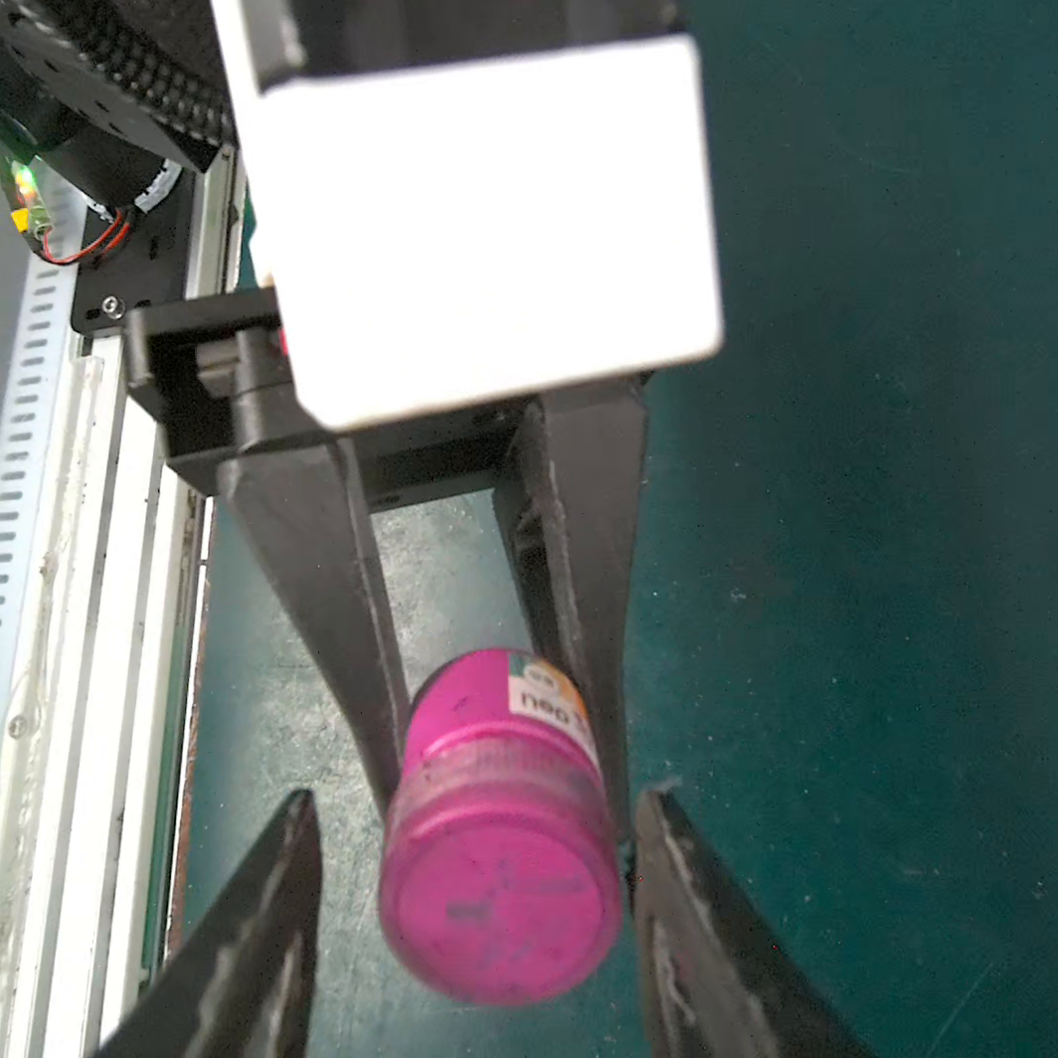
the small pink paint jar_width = 3.0 centimeters
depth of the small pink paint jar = 8.8 centimeters
